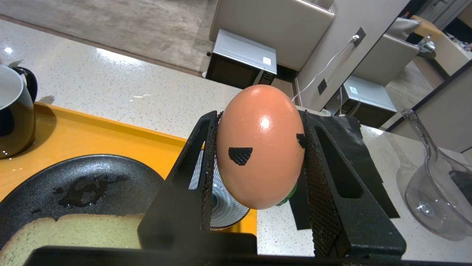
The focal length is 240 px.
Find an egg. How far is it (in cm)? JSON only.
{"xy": [261, 133], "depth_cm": 9.5}
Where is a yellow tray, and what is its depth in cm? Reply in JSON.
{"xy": [76, 134], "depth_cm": 36.4}
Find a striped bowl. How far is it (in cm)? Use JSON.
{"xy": [230, 211], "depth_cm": 31.7}
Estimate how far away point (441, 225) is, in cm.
45.1
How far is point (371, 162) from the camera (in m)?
0.555
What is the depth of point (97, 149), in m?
0.363
